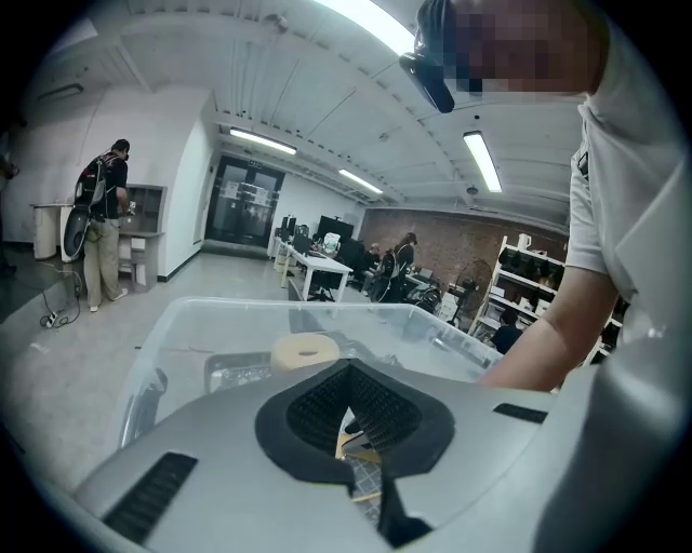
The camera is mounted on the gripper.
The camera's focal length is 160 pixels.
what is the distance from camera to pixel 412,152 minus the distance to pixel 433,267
-131 cm

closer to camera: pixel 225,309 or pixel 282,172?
Pixel 225,309

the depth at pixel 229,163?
327 cm

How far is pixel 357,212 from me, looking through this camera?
560 cm

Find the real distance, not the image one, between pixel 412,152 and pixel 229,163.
441 cm

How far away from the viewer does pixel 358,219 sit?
572 cm

